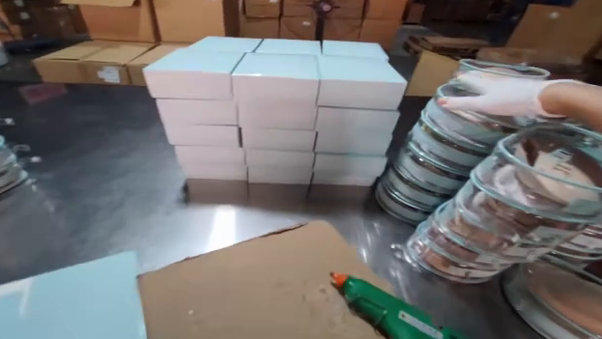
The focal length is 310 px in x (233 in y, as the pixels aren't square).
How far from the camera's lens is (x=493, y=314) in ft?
1.79

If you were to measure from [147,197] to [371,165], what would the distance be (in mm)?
465

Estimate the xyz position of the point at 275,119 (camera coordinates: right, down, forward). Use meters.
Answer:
(-0.045, -0.118, 0.533)

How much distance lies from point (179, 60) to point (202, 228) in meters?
0.42

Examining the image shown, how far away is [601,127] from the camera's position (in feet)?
0.95

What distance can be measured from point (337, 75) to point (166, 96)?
29.1 centimetres

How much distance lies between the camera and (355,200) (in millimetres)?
732

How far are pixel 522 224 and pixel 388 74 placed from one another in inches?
13.12

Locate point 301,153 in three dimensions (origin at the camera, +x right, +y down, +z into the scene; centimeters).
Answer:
(0.0, -4.3, 61.0)

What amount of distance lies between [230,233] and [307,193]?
217mm

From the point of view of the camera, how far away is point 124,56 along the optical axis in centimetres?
177.0

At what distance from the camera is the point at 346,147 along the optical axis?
0.59 metres

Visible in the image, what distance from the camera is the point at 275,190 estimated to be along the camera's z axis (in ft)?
2.36

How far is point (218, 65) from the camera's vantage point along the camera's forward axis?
0.48 metres

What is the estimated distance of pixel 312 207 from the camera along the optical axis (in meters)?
0.75

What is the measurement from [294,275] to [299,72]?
1.399 feet

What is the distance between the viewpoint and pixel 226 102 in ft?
1.65

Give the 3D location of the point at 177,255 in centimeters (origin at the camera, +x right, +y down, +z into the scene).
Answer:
(-20.7, 18.8, 52.9)
